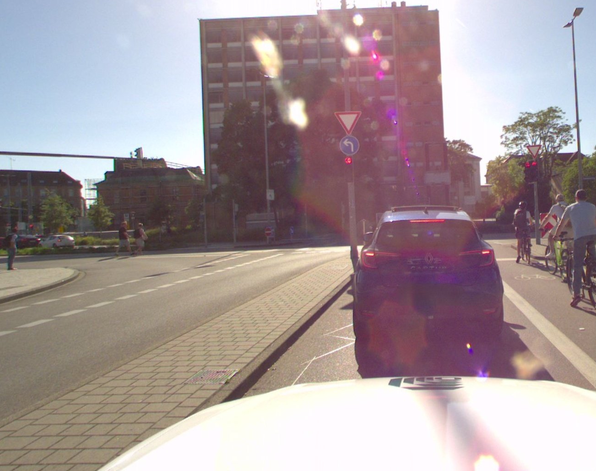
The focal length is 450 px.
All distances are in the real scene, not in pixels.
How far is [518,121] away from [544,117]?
19.1ft

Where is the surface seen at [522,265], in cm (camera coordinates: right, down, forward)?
(586, 84, 1077)

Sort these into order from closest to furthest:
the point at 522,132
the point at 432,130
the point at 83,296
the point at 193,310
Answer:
the point at 193,310 → the point at 83,296 → the point at 522,132 → the point at 432,130

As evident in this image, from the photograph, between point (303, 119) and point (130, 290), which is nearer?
point (130, 290)

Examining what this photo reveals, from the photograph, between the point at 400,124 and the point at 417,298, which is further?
the point at 400,124

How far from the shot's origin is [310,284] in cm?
908

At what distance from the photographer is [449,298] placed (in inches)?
186

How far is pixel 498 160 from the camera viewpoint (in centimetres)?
7139

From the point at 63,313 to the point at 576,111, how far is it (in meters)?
24.4

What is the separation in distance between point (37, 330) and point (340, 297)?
4419 mm

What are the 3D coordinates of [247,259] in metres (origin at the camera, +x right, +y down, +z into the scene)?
(-1.75, 0.90, 18.69)

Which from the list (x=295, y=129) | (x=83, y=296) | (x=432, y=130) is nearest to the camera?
(x=83, y=296)

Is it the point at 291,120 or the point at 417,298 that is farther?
the point at 291,120

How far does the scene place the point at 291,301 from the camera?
746 cm

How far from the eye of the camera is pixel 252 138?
174ft

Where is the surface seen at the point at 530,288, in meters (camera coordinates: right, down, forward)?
(4.36, 1.04, 7.71)

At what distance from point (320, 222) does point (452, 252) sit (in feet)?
198

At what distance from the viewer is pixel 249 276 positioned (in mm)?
12391

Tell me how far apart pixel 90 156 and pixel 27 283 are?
13.8m

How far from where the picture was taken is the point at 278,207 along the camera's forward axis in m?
58.5

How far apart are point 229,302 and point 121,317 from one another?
5.37ft

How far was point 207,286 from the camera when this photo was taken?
36.5 ft

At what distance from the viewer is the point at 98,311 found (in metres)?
9.17
